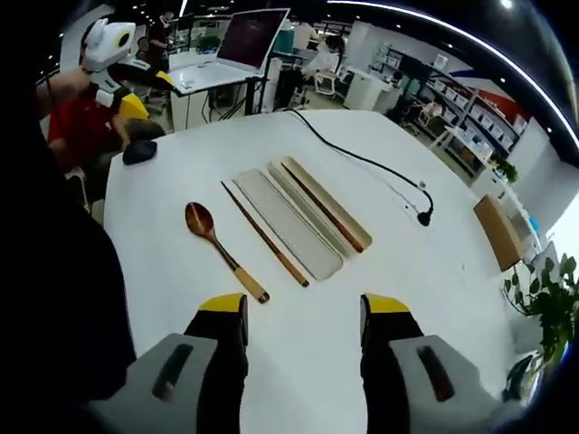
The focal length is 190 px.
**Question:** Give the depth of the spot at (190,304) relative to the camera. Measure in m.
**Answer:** I'd say 0.19 meters.

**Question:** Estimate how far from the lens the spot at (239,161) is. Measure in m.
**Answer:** Around 0.37 meters.

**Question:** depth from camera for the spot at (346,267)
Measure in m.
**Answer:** The depth is 0.27 meters.

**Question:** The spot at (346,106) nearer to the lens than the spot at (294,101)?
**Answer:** no

